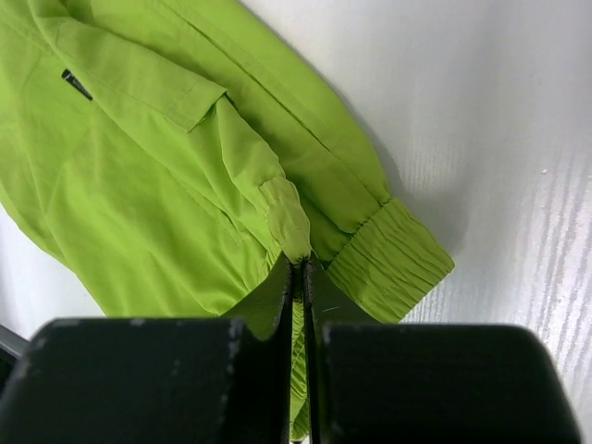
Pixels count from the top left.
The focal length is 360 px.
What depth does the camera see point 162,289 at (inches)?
11.6 inches.

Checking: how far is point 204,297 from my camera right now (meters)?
0.265 meters.

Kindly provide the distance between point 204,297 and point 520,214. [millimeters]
207 millimeters.

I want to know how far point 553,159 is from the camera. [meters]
0.158 meters.

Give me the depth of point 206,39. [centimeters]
22.8 centimeters.

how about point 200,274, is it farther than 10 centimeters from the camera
Yes.

